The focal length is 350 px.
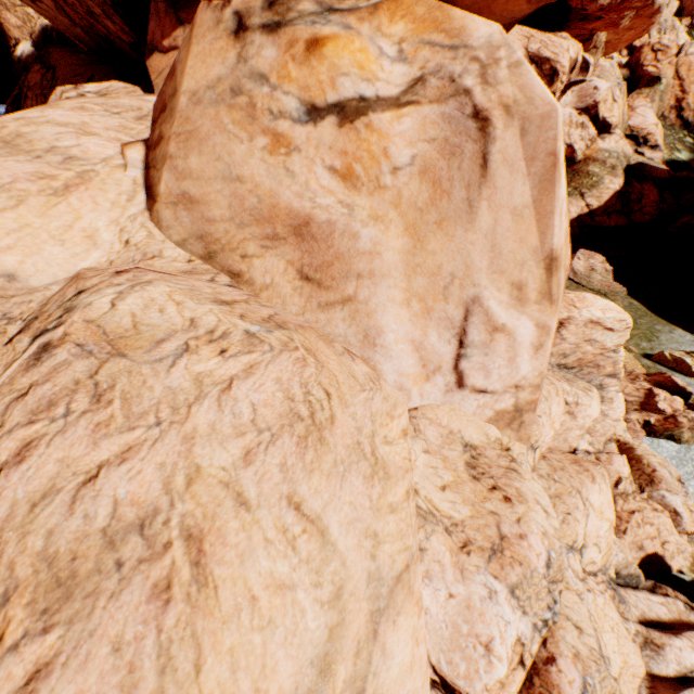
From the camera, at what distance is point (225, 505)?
2.19 meters

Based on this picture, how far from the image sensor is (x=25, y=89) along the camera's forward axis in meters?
14.1

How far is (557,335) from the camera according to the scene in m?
9.27

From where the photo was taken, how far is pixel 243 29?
4.46 meters

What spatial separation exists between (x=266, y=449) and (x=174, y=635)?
3.55 ft

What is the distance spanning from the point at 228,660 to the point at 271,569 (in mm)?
432

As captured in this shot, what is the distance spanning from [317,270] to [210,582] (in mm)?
3460

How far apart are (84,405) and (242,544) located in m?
1.62

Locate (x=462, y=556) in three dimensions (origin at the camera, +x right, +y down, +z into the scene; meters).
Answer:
(1.11, 2.02, 3.35)

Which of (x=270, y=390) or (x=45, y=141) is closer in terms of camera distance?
(x=270, y=390)

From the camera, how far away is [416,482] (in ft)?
12.2

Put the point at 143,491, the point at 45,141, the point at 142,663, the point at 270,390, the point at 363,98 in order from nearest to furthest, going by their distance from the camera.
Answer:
the point at 142,663, the point at 143,491, the point at 270,390, the point at 363,98, the point at 45,141

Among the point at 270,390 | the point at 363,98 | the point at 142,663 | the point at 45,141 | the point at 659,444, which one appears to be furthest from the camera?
the point at 659,444

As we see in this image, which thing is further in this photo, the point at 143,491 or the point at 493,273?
the point at 493,273

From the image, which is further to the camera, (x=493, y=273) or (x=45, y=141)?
(x=45, y=141)

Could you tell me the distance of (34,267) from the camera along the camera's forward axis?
425 cm

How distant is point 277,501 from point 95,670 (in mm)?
1099

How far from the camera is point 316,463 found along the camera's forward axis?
2.54 m

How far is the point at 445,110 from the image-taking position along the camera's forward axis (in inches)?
159

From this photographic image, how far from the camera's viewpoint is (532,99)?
3.74 m

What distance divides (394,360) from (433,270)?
1192 millimetres

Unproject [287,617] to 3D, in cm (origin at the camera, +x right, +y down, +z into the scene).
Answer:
(-33, 151, 194)

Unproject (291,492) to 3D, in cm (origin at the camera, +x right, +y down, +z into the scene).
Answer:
(-38, 99, 236)
